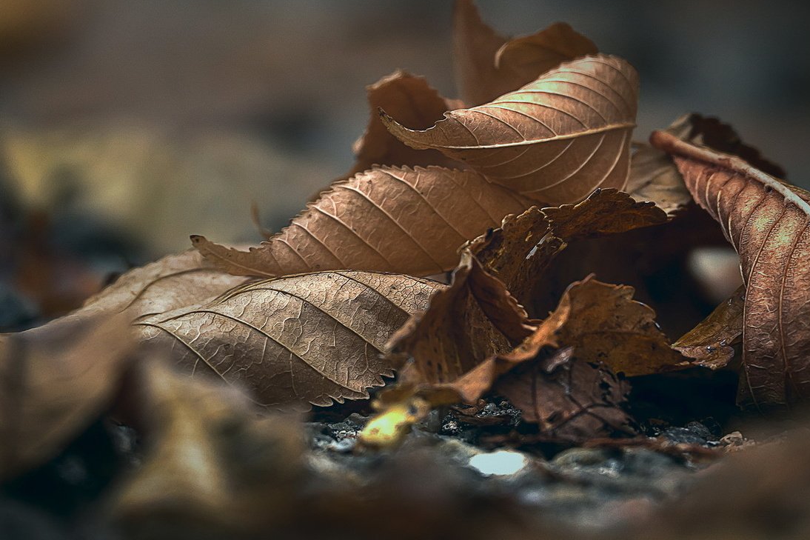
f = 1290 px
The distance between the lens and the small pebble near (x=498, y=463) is 20.2 centimetres.
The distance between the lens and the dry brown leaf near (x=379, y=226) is 24.5 centimetres.
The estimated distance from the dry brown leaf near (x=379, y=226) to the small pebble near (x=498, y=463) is 5.9 centimetres.
